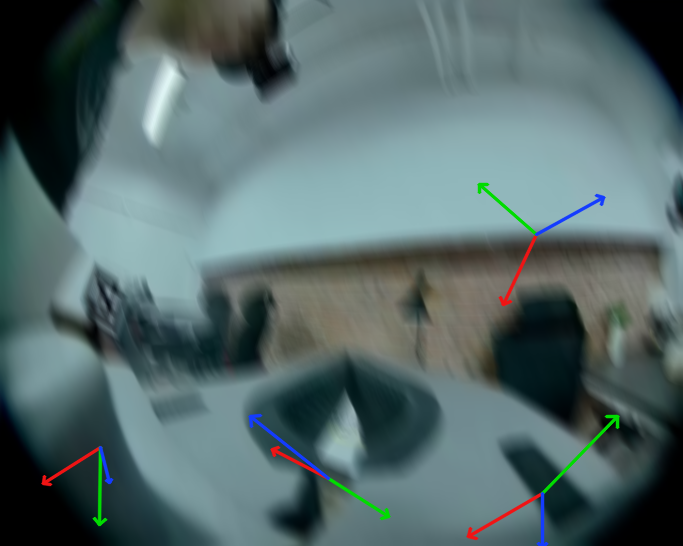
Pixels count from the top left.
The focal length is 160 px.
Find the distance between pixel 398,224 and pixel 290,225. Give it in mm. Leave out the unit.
805

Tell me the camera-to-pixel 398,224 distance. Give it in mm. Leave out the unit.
784

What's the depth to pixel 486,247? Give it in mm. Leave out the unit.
684

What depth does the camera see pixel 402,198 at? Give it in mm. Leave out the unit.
795

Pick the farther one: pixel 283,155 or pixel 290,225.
pixel 283,155

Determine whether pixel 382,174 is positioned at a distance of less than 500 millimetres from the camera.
No.

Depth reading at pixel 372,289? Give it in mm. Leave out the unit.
935

